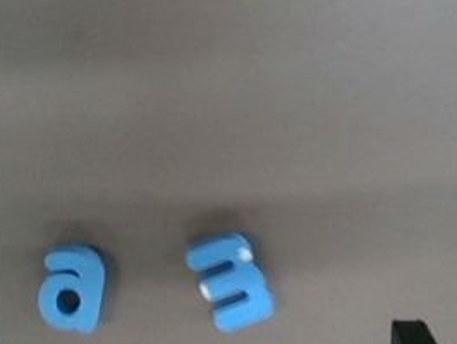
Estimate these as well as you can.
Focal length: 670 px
Teleop here, how wide is the small blue foam letter at (69, 301) so I can set the jaws in millimeters? Answer: I'd say 23 mm.
What's the range from the camera to the small blue foam letter at (69, 301) in millimeters? Answer: About 265 mm.
